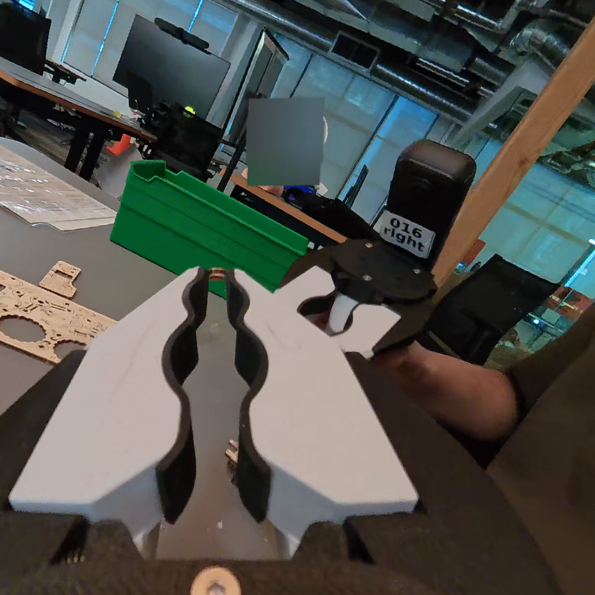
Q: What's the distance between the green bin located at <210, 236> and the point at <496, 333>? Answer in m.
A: 2.009 m.
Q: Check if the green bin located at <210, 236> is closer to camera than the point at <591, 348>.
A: Nope.
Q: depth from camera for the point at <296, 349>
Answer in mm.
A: 96 mm.
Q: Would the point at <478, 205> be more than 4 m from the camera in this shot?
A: Nope.
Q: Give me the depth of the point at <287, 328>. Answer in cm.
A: 10.3 cm.
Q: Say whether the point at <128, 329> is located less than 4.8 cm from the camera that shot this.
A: Nope.
